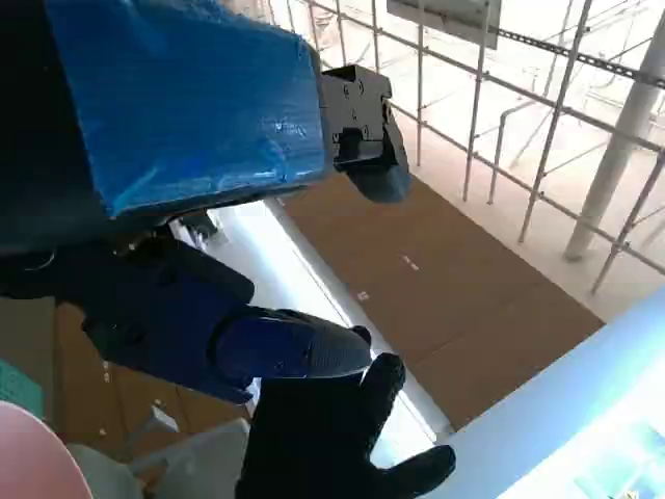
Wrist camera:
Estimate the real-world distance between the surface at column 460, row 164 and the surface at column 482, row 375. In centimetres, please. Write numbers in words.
one hundred eighty-seven centimetres
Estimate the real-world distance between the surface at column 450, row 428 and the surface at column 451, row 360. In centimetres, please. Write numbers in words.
thirty-one centimetres
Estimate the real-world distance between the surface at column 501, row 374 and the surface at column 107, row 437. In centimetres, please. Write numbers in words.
one hundred seventy-eight centimetres
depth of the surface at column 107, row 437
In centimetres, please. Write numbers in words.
one hundred eighty centimetres
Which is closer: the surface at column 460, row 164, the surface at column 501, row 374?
the surface at column 501, row 374
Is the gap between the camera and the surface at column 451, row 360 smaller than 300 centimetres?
yes
